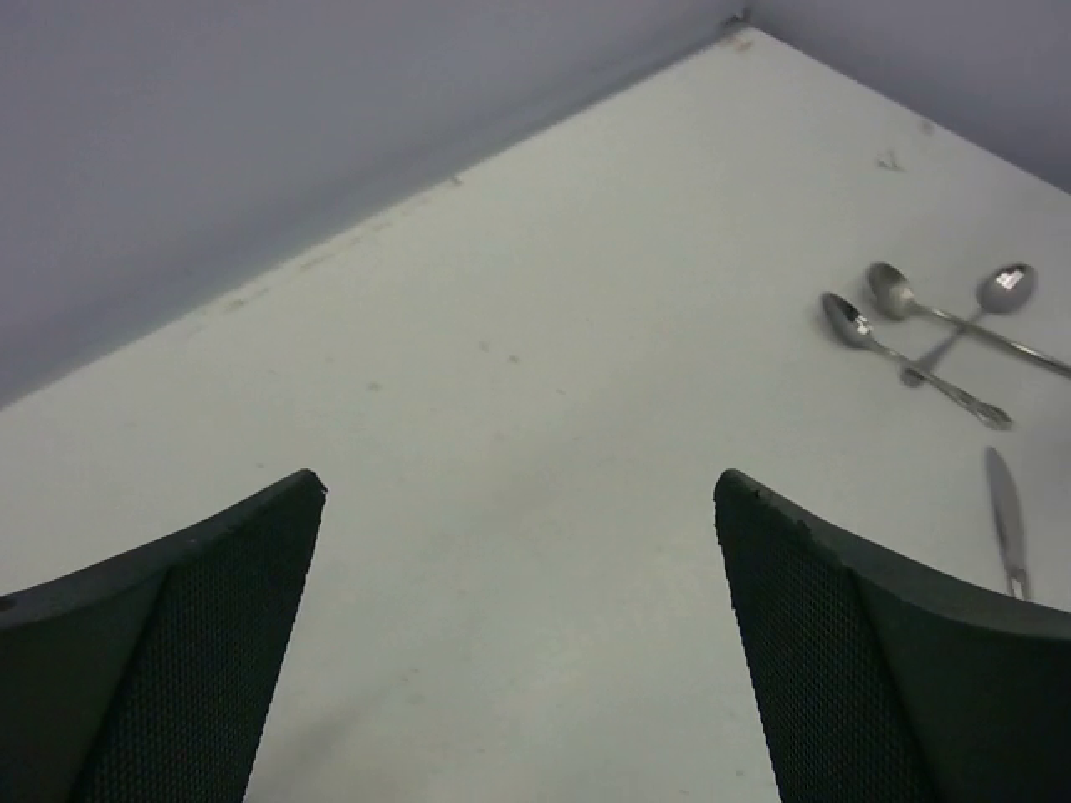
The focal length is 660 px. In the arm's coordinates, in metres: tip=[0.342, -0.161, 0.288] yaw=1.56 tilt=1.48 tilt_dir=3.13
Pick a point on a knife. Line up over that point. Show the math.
Knife: at (1001, 485)
Spot straight below the gripper: (537, 736)
Gap right in the picture: about 0.324 m
Gap up in the picture: about 0.153 m
Picture right, in the arm's axes = (cos(yaw), sin(yaw)) = (cos(1.56), sin(1.56)) = (0.011, 1.000)
Picture up, in the arm's axes = (-sin(yaw), cos(yaw)) = (-1.000, 0.011)
Move = gap right * picture right + gap up * picture up = 0.324 * (0.011, 1.000) + 0.153 * (-1.000, 0.011) = (-0.149, 0.326) m
Goal = tip + move = (0.342, -0.161) + (-0.149, 0.326) = (0.193, 0.165) m
Distance to move = sqrt((-0.149)^2 + 0.326^2) = 0.358 m
Lined up before the move (within 0.02 m)? 0.358 >= 0.02, so no
